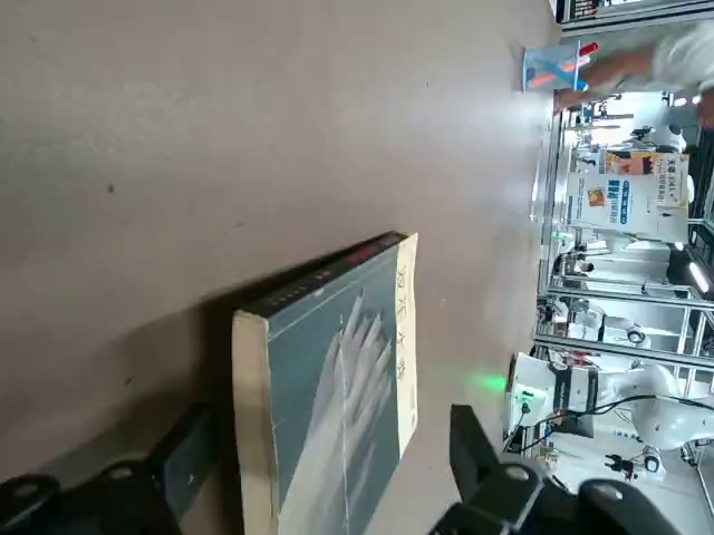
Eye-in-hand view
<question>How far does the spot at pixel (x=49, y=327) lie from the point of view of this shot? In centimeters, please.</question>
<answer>11.6 cm.</answer>
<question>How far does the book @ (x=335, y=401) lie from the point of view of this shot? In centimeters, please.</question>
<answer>20.2 cm.</answer>
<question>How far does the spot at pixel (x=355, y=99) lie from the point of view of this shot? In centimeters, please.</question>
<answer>25.7 cm.</answer>
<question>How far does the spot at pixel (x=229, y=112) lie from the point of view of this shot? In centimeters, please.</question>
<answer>16.8 cm.</answer>
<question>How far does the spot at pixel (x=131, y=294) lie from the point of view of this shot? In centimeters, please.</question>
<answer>13.7 cm.</answer>
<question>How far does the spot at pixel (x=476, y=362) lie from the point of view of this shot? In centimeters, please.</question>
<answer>69.8 cm.</answer>
